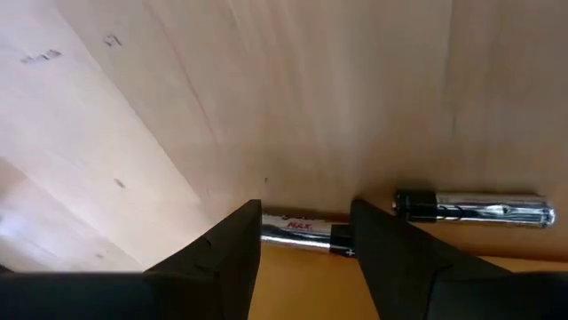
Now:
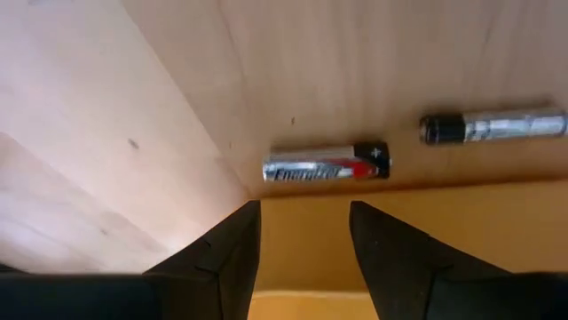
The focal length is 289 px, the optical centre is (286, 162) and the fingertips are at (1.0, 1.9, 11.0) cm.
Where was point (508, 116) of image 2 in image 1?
[484, 200]
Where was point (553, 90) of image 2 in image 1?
[535, 179]
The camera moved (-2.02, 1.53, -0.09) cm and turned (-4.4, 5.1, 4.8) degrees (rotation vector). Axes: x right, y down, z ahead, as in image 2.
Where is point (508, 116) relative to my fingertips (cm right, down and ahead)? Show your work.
In image 1: (484, 200)
Lens distortion: small
With the camera's turn undone = (484, 200) rotated by (4.4, -5.1, -4.8) degrees = (449, 162)
Disparity in x = 449 - 508 = -59 px
Pixels from centre = 449 - 286 = 163 px
Depth = (focal length * move right - pixels from centre * move ahead) / disparity = (289 * (-2.02) - 163 * (-0.09)) / (-59) = (-583.78 - (-14.67)) / (-59) = -569.11 / (-59) = 9.6 cm
Right of the camera = (x - centre x) * depth / focal length = (508 - 286) * 9.6 / 289 = 7.4 cm
Down from the camera = (y - centre y) * depth / focal length = (116 - 162) * 9.6 / 289 = -1.5 cm
From the fingertips = (right, down, depth) - fingertips = (7.4, -1.5, 9.6) - (1.0, 1.9, 11.0) = (6.4, -3.4, -1.4) cm
Between the fingers? no
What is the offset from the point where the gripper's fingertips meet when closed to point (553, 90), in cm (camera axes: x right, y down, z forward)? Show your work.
In image 1: (535, 179)
Lens distortion: small
With the camera's turn undone = (535, 179) rotated by (4.4, -5.1, -4.8) degrees = (493, 138)
Disparity in x = 493 - 553 = -60 px
Pixels from centre = 493 - 286 = 207 px
Depth = (focal length * move right - pixels from centre * move ahead) / disparity = (289 * (-2.02) - 207 * (-0.09)) / (-60) = (-583.78 - (-18.63)) / (-60) = -565.15 / (-60) = 9.4 cm
Right of the camera = (x - centre x) * depth / focal length = (553 - 286) * 9.4 / 289 = 8.7 cm
Down from the camera = (y - centre y) * depth / focal length = (90 - 162) * 9.4 / 289 = -2.3 cm
From the fingertips = (right, down, depth) - fingertips = (8.7, -2.3, 9.4) - (1.0, 1.9, 11.0) = (7.7, -4.2, -1.6) cm
Between the fingers? no
